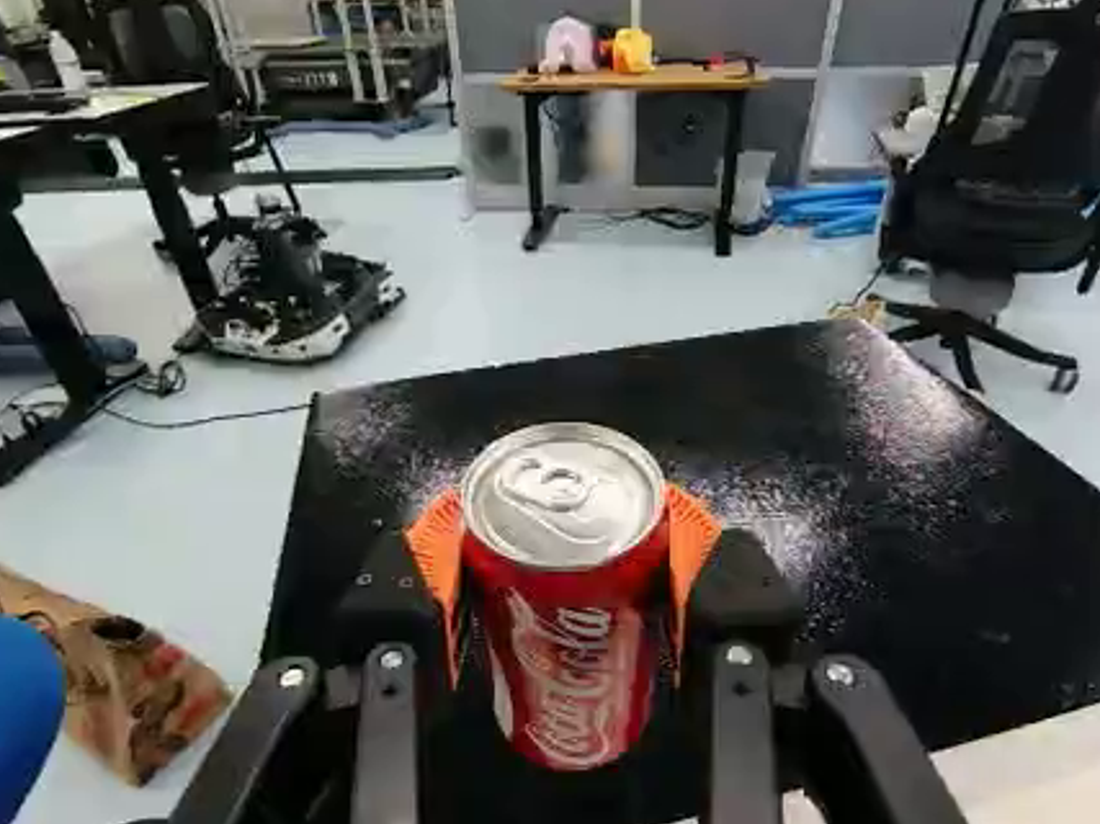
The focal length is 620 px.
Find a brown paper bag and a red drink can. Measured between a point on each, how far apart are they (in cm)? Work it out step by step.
Brown paper bag: at (104, 670), depth ≈ 90.3 cm
Red drink can: at (578, 639), depth ≈ 16.0 cm
Offset across the image ≈ 75.4 cm
Depth offset = 90.3 - 16.0 = 74.3 cm
Straight-line distance = √(offset across the image² + depth offset²) = √(75.4² + 74.3²) = 105.9 cm
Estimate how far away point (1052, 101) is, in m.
1.365
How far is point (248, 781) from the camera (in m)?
0.102
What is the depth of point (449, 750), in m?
0.250
